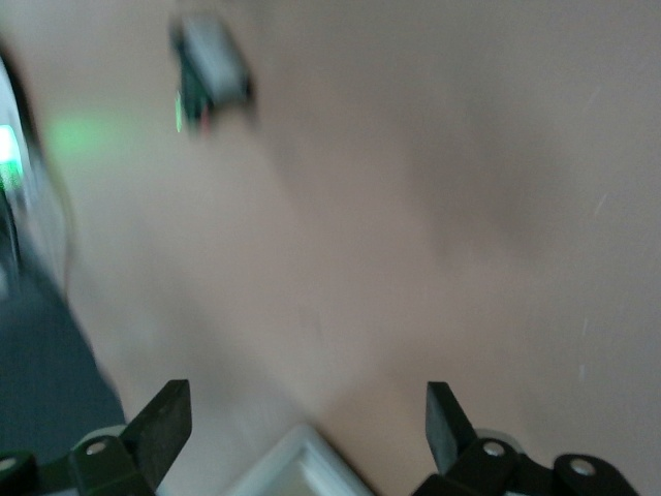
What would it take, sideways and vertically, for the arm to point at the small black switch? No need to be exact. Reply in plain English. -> 6 centimetres to the left and 16 centimetres up in the gripper frame.
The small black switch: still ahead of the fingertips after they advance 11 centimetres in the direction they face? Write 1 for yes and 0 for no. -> 0
